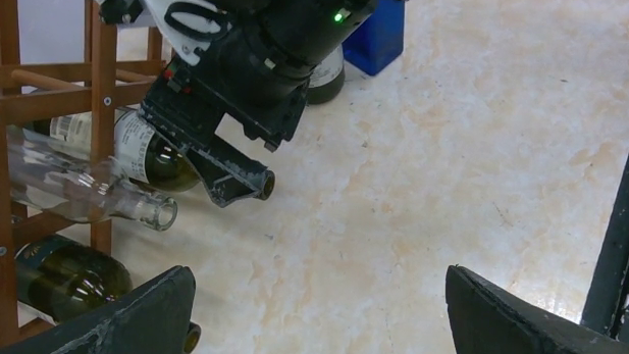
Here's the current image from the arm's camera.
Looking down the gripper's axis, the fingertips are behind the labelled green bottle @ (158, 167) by 237 millimeters.
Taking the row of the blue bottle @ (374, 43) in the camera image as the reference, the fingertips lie below it.
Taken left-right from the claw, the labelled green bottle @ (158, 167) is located 156 millimeters left.
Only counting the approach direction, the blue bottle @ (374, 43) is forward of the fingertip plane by 415 millimeters.
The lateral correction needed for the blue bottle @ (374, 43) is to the right.
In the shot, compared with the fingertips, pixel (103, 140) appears higher.
